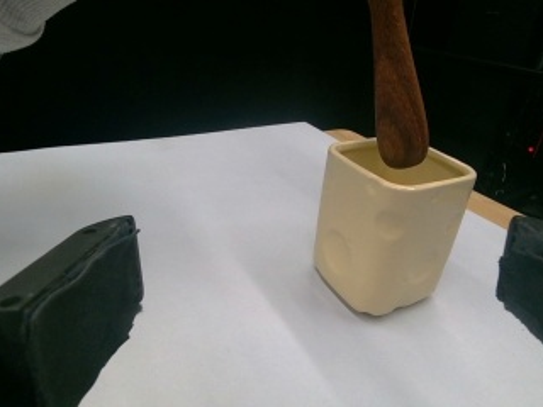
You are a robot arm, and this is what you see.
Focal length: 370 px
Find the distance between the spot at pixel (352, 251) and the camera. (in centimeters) The camera is 25.2 centimeters from the spot at pixel (352, 251).
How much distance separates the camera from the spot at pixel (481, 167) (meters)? Its depth is about 1.453 meters.
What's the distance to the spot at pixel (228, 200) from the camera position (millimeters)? Roughly 409 millimeters.
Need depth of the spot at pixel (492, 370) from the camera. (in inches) 9.2 inches.
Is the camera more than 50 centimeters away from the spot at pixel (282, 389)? nope
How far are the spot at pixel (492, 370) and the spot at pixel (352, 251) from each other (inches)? About 4.7 inches apart.
